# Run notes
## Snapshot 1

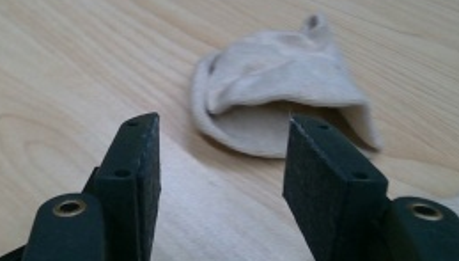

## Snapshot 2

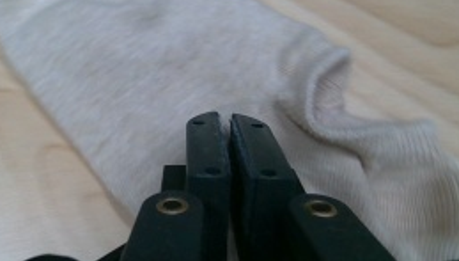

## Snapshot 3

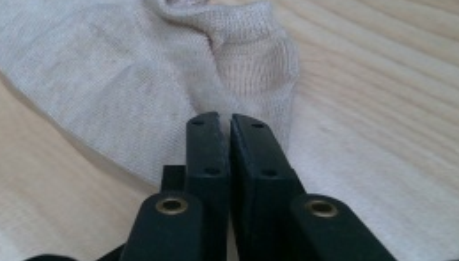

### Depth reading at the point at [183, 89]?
Approximately 107 millimeters

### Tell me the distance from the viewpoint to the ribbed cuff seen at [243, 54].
Approximately 116 millimeters

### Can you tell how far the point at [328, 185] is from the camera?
Approximately 114 millimeters

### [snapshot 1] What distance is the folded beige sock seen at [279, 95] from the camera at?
Approximately 167 millimeters

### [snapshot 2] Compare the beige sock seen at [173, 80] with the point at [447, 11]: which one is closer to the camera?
The beige sock seen at [173, 80]

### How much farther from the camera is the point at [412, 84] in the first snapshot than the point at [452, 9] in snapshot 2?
85 millimeters

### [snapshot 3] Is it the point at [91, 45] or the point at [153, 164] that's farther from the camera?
The point at [91, 45]

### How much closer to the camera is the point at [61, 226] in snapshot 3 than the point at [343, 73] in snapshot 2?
21 millimeters

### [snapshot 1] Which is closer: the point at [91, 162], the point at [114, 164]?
The point at [114, 164]

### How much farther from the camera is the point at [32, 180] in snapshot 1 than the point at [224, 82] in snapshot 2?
37 millimeters

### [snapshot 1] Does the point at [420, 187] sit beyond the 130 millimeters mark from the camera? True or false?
True

